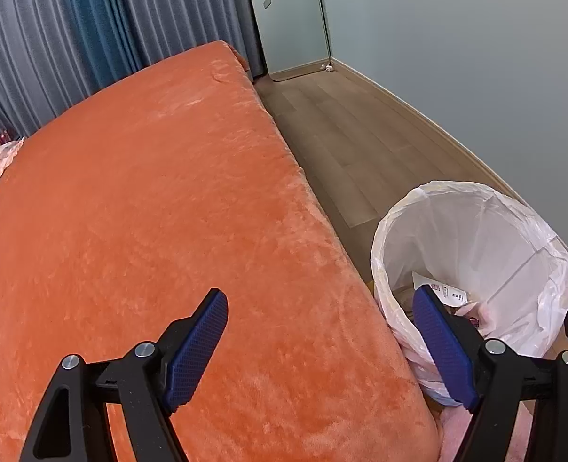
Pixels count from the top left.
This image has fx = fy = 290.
Pick the farther one: the orange bed at <153, 211> or point <279, 96>. point <279, 96>
From this vantage point, how far off is point <317, 129>? 4.5 feet
How far does point <189, 213> sit from point <279, 96>? 5.0 feet
between point <264, 65> and point <391, 165> which is further from camera point <264, 65>
I'd like the distance from the camera to point <189, 213>. 1.4 feet
Which one is deeper in the image, point <230, 23> or point <294, 285>? point <230, 23>
What's the as-the-crow-flies distance from the orange bed at <153, 211> to point <391, 165>? 3.2 feet
